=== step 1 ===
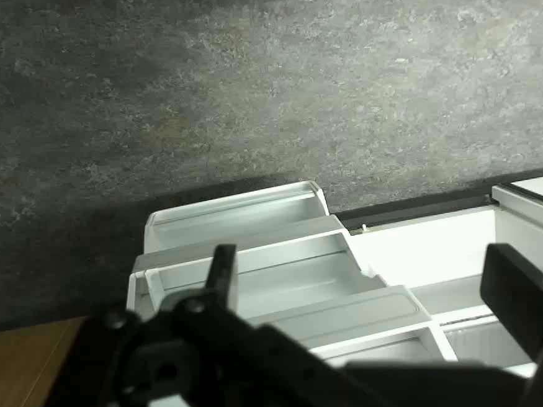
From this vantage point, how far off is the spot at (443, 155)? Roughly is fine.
1.4 m
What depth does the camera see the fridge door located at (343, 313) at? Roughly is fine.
0.5 m
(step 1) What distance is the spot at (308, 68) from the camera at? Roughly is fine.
1.3 m
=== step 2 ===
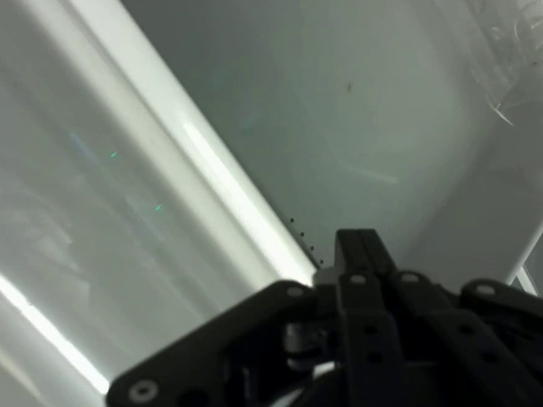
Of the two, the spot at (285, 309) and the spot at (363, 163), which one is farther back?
the spot at (363, 163)
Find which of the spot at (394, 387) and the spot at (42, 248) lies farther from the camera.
the spot at (42, 248)
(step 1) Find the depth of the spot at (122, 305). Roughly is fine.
1.4 m
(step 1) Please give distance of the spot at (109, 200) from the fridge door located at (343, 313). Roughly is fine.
1.0 m
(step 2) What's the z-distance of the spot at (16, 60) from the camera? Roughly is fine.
0.2 m
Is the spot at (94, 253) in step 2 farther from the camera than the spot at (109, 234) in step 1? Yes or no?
no
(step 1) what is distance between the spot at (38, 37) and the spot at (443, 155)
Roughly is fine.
1.2 m
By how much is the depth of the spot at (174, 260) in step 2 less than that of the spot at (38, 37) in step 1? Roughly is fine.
0.9 m
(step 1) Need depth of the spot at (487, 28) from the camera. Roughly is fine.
1.3 m
